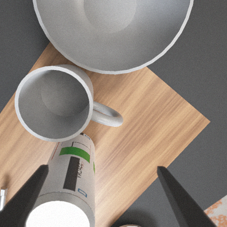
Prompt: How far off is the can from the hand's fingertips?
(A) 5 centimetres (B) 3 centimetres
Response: A

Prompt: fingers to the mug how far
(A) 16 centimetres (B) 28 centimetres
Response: A

